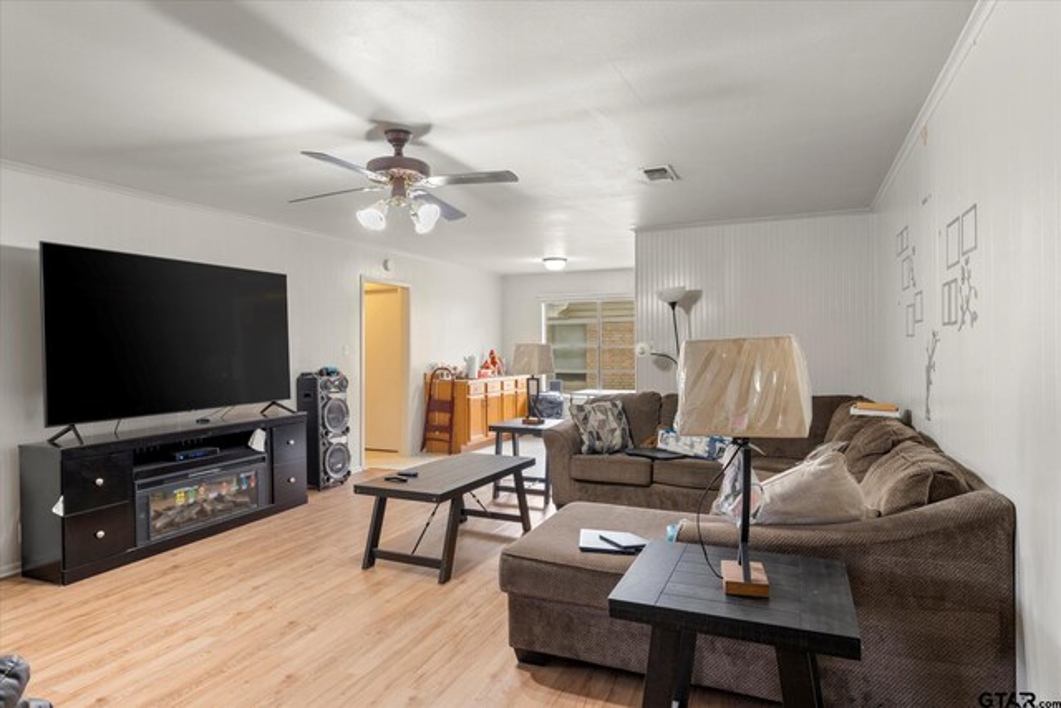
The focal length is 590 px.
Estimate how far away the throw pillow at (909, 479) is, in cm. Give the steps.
Opposite edges: (863, 495), (960, 466)
Physical size ≈ 35.1 cm
Size in the image = √((960 - 863)² + (495 - 466)²) = 101 px
Distance from the camera = focal length · physical size / size in the image = 590 · 35.1 / 101 = 205.0 cm
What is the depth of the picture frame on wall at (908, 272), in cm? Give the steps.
Opposite edges: (908, 256), (908, 289)
Physical size ≈ 18.6 cm
Size in the image = 289 - 256 = 33 px
Distance from the camera = focal length · physical size / size in the image = 590 · 18.6 / 33 = 332.5 cm
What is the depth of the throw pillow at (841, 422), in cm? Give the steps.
Opposite edges: (852, 396), (841, 441)
Physical size ≈ 32.8 cm
Size in the image = √((852 - 841)² + (441 - 396)²) = 46 px
Distance from the camera = focal length · physical size / size in the image = 590 · 32.8 / 46 = 420.7 cm
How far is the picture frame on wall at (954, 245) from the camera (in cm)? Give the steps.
Opposite edges: (953, 219), (953, 267)
Physical size ≈ 19.5 cm
Size in the image = 267 - 219 = 48 px
Distance from the camera = focal length · physical size / size in the image = 590 · 19.5 / 48 = 239.7 cm
